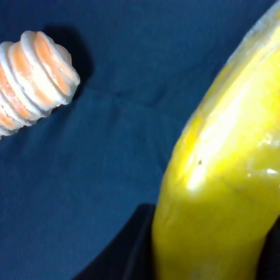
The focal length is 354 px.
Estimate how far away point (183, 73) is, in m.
0.296
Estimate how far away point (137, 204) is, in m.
0.306
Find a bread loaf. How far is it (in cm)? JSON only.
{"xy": [32, 78], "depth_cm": 24.5}
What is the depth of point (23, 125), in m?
0.271
